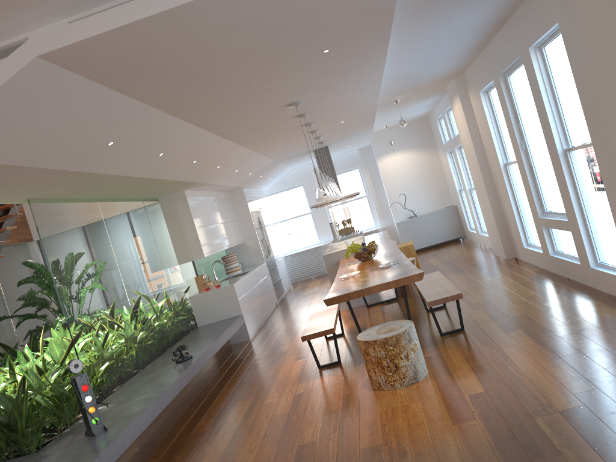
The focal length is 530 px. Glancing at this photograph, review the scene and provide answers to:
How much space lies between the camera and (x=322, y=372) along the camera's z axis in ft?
16.3

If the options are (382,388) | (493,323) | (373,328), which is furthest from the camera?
(493,323)

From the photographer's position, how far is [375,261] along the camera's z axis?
6.09 metres

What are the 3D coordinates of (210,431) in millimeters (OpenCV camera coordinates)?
(-787, 1615, 4295)

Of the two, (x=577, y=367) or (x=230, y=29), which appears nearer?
(x=230, y=29)

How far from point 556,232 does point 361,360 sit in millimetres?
2691

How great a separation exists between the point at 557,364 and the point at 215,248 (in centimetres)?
546

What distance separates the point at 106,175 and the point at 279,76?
1.75 metres

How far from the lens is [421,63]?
6011mm

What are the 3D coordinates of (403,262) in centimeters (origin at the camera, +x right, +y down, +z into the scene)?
(97, 32, 538)

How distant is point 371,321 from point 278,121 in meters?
2.59

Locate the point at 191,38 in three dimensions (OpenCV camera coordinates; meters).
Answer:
(-0.62, -1.03, 2.84)

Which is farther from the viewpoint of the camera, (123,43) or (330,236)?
(330,236)

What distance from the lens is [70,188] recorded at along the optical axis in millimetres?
4699

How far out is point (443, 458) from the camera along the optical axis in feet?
9.30

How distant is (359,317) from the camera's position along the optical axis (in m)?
6.81

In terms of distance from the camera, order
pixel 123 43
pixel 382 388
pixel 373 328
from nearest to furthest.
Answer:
1. pixel 123 43
2. pixel 382 388
3. pixel 373 328

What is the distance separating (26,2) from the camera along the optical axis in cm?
236

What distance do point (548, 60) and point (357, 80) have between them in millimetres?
1742

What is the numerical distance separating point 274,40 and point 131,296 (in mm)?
3673

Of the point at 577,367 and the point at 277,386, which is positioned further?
the point at 277,386

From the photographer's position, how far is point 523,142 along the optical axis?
598 cm

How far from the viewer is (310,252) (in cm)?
1237
